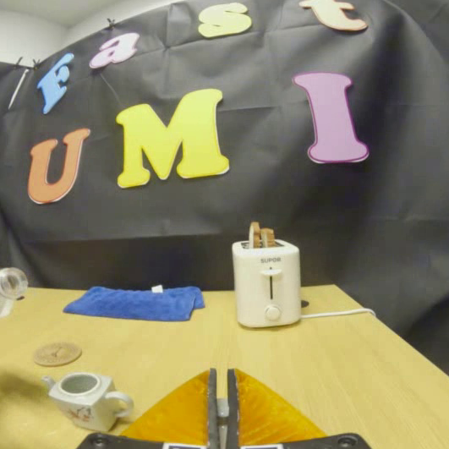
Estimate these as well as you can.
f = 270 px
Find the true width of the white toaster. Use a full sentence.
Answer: Width-wise, the white toaster comes in at 0.122 meters.
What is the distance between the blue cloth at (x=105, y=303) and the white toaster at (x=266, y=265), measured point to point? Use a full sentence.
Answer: The actual distance between the blue cloth at (x=105, y=303) and the white toaster at (x=266, y=265) is close to 0.434 meters.
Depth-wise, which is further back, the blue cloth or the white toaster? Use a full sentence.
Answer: Looking at the blue cloth and the white toaster, the one further back is the blue cloth.
